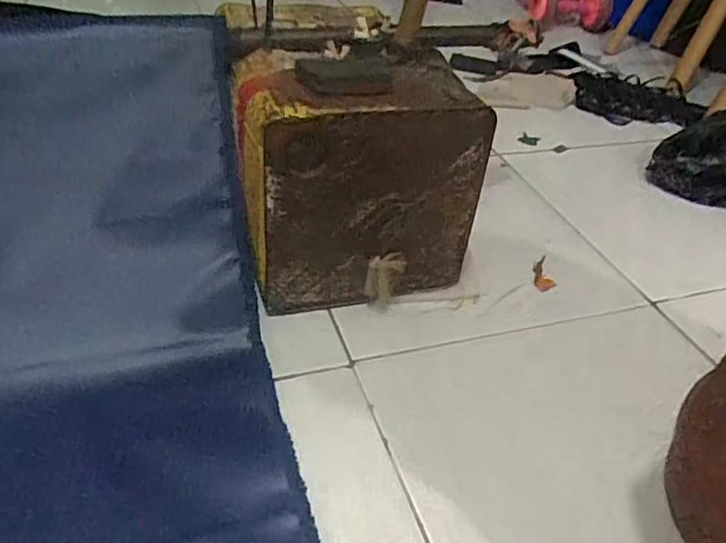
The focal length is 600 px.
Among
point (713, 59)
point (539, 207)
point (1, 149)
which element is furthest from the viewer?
point (713, 59)

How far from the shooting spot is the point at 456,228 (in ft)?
2.182

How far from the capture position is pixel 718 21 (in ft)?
4.199

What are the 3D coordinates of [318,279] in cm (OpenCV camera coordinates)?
(-4.8, 0.8, 64.7)

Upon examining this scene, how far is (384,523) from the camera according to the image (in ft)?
1.603

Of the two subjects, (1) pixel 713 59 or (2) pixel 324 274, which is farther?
(1) pixel 713 59

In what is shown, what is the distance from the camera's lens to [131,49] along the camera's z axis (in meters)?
0.593

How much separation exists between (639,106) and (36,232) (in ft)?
3.730

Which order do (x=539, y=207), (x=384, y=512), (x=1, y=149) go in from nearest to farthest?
(x=384, y=512) < (x=1, y=149) < (x=539, y=207)

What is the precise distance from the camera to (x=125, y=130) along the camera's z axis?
0.589m

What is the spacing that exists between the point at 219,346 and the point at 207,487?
0.143m

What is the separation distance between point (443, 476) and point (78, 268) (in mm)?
389

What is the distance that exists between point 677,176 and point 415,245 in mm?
552

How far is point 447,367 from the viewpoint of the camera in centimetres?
62.9

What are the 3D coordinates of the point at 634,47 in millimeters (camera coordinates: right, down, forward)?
(730, -603, 1600)

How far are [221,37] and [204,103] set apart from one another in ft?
0.245

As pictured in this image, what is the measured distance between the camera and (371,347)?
0.637 metres

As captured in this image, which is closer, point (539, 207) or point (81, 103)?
point (81, 103)

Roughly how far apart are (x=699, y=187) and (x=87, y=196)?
2.878 feet

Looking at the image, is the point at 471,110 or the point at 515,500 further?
the point at 471,110

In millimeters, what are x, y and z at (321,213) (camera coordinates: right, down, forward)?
(-41, -58, 602)

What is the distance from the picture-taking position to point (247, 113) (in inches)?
22.64

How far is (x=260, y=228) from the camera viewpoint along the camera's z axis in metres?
0.600
